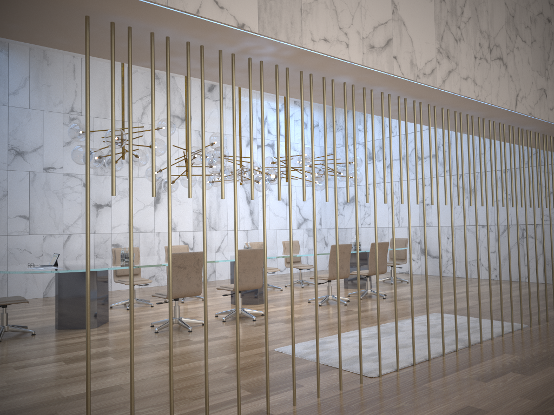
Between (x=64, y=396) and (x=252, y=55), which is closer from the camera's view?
(x=252, y=55)

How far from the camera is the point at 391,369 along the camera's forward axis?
4195mm

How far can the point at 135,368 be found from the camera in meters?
4.45

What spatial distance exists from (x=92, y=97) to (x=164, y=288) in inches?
174

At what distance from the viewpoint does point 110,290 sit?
10348mm

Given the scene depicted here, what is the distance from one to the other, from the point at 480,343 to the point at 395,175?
8.44 metres

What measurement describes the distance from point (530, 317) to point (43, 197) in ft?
28.7

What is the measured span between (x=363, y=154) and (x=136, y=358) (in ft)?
34.4

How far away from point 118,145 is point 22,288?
185 inches

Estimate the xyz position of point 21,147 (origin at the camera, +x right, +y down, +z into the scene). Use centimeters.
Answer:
(-500, -117, 938)

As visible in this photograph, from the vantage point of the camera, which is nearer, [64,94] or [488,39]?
[488,39]

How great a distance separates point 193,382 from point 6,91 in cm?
788

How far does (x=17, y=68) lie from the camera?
9.40m

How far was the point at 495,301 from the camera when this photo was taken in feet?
25.8

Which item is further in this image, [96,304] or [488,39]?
[96,304]

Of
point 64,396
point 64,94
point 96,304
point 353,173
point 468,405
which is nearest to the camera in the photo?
point 468,405

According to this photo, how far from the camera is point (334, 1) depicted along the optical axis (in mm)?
3488

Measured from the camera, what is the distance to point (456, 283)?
10353mm

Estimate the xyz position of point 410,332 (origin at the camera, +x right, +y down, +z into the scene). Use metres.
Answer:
(1.57, 1.46, 5.62)

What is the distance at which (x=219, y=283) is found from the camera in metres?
11.4

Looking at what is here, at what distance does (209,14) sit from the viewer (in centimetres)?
281

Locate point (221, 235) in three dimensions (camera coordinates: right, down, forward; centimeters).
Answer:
(-142, 72, 1219)

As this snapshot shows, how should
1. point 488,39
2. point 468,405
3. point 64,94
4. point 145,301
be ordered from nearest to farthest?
point 468,405
point 488,39
point 145,301
point 64,94
